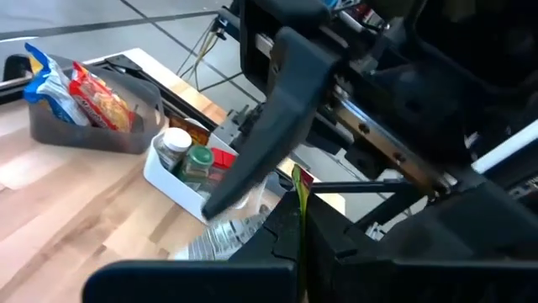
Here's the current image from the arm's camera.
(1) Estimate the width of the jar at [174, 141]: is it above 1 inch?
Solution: Yep.
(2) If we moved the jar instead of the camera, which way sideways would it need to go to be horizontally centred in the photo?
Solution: right
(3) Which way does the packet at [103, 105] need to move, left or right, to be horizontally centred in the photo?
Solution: right
